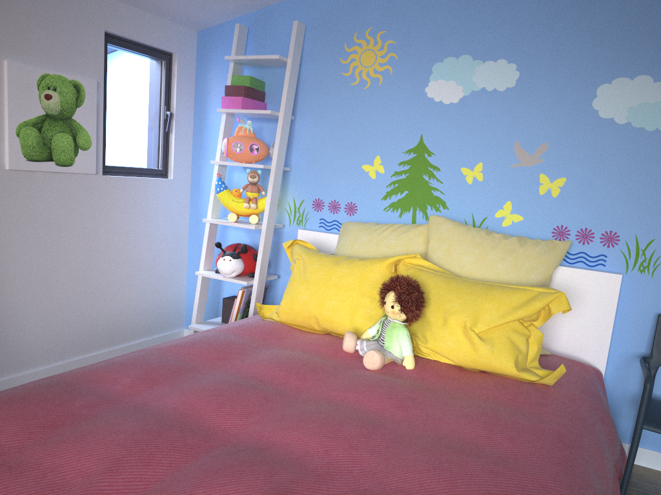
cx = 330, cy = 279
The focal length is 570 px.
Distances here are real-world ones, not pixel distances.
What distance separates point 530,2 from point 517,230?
3.19 feet

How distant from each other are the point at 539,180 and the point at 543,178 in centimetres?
2

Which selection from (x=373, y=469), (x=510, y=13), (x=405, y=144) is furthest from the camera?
(x=405, y=144)

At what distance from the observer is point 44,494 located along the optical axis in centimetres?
113

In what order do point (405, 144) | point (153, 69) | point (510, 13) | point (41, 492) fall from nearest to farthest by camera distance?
point (41, 492)
point (510, 13)
point (405, 144)
point (153, 69)

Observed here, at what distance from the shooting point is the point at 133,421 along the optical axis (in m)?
1.39

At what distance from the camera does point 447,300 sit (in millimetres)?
2058

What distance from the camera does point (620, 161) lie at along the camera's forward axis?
2352 mm

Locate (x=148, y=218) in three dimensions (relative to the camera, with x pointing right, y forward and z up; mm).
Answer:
(-1010, 3178, 335)

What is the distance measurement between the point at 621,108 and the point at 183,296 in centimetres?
255

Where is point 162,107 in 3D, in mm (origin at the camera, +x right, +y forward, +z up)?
(-943, 3207, 964)

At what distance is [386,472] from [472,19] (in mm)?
2112

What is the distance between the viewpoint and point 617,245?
2.40 metres

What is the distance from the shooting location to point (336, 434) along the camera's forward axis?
141cm

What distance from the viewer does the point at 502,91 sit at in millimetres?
2537

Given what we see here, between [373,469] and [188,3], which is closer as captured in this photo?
[373,469]

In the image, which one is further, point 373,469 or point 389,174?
point 389,174

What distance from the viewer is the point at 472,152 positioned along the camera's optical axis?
8.63 ft

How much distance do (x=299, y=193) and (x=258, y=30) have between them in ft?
2.97

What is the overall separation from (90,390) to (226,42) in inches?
90.4

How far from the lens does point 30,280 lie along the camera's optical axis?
2601mm

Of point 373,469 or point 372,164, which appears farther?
point 372,164

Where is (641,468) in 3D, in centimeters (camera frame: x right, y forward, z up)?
(131, 241, -80)
